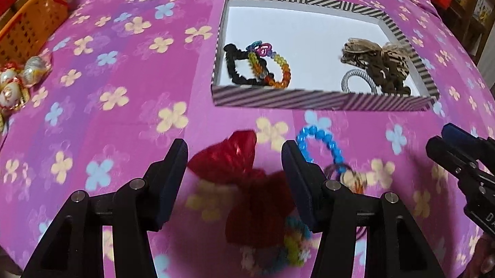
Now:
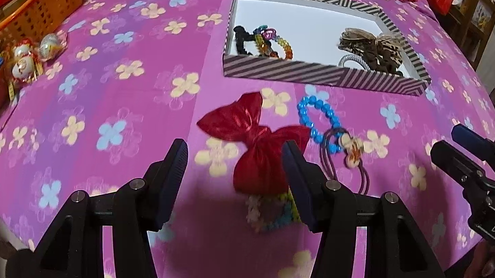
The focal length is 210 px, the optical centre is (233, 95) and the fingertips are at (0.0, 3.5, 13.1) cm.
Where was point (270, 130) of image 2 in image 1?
[265, 173]
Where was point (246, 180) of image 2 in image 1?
[240, 230]
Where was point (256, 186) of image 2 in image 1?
[249, 236]
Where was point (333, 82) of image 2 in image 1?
[336, 107]
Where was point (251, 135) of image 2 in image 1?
[244, 179]
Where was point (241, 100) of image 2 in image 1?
[233, 138]
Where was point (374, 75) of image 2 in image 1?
[381, 97]
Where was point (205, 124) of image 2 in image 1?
[195, 165]
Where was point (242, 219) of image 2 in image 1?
[236, 264]
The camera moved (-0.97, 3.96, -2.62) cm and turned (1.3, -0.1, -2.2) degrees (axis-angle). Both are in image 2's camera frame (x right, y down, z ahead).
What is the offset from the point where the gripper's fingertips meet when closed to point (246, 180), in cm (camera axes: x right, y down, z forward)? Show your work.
Same point in image 1: (240, 230)
Lens distortion: too large to triangulate
Estimated depth ≈ 16.0 cm
Right of the camera ≈ 1.1 cm
Down from the camera ≈ 6.9 cm
From the fingertips = (right, down, depth) - fingertips = (1.1, 6.9, 16.0) - (0.0, 3.5, 13.1) = (1.1, 3.4, 2.9) cm
Between the fingers? no
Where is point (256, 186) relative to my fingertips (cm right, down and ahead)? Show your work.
Same point in image 1: (249, 236)
Lens distortion: too large to triangulate
Estimated depth ≈ 15.7 cm
Right of the camera ≈ 1.8 cm
Down from the camera ≈ 7.4 cm
From the fingertips = (right, down, depth) - fingertips = (1.8, 7.4, 15.7) - (0.0, 3.5, 13.1) = (1.8, 3.9, 2.6) cm
Between the fingers? no
